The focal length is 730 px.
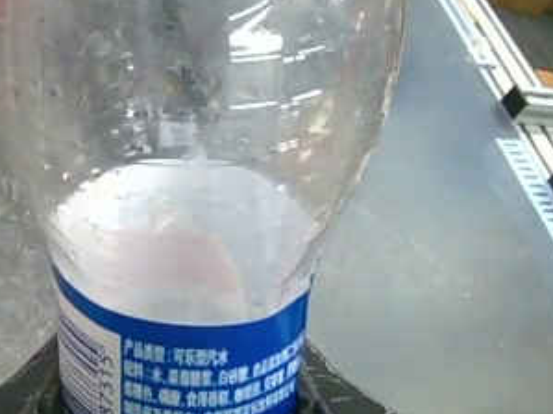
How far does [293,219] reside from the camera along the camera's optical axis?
0.307 feet

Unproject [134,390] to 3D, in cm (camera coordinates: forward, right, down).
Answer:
(9.0, -1.8, 2.3)

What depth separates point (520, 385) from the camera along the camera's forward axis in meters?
0.586

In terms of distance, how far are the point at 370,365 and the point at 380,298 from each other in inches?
2.49

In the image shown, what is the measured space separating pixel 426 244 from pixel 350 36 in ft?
1.854

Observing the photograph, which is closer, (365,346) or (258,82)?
(258,82)

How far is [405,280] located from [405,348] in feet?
0.219

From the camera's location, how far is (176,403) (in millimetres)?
90

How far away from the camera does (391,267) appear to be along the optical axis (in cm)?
61.1

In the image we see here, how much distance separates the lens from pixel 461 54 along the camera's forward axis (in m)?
0.875

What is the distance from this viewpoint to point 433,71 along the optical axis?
2.715 ft

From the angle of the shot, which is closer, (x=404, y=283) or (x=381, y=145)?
(x=404, y=283)

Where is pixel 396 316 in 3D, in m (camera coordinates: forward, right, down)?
(0.578, 0.093, 0.087)

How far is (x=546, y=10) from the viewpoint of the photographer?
119.52 inches

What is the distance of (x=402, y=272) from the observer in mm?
611

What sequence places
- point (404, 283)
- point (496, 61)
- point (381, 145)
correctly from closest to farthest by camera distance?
point (404, 283), point (381, 145), point (496, 61)

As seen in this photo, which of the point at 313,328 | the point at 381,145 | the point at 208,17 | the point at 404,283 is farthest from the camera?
the point at 381,145

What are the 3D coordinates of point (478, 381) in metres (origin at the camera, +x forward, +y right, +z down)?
(0.570, 0.153, 0.135)

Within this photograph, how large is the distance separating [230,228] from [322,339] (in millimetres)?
458

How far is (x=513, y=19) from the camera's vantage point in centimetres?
287.9

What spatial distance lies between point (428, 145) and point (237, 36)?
0.670 metres

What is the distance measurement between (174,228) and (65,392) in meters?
0.033

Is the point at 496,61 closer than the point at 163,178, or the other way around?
the point at 163,178
